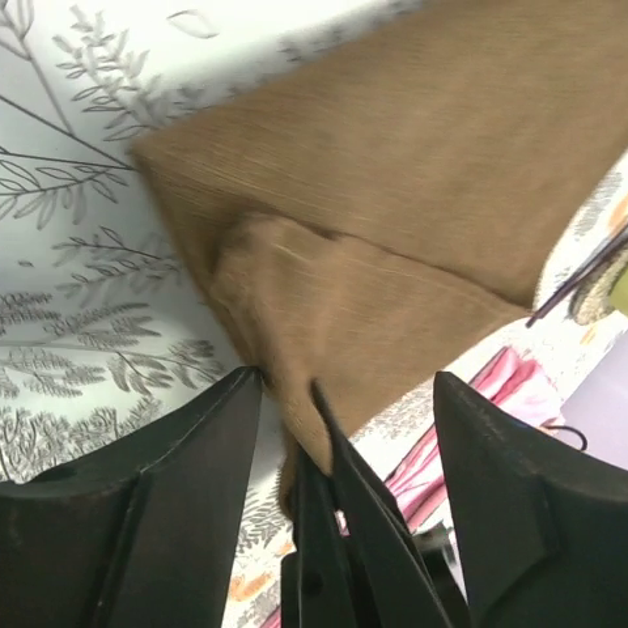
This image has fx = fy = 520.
* **hand lateral shift for the cloth @ (366, 212):** Right by 0.7 cm
* **forward gap from the jaw tips along the gripper's axis to the cloth @ (366, 212):** 6.8 cm
